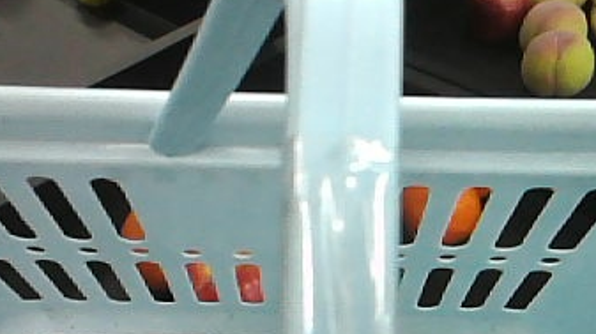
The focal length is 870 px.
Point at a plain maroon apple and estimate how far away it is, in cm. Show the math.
Position in the image: (501, 0)
Endpoints: (469, 8), (529, 8)
Apparent size = 529 - 469 = 60 px
Actual size ≈ 7.6 cm
Depth = focal length × actual size / apparent size = 870 × 7.6 / 60 = 110.2 cm
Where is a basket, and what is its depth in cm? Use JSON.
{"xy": [11, 324], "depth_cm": 34.0}
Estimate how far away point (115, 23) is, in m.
1.243
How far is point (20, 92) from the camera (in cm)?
22.4
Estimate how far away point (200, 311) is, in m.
0.339
